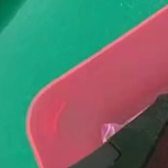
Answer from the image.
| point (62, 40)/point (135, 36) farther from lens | point (62, 40) |
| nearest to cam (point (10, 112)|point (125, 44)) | point (125, 44) |
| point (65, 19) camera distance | 29.0 cm |
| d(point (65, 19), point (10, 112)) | 8.1 cm |
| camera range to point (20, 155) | 27.6 cm |
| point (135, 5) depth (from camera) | 26.0 cm |
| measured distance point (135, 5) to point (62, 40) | 6.4 cm |
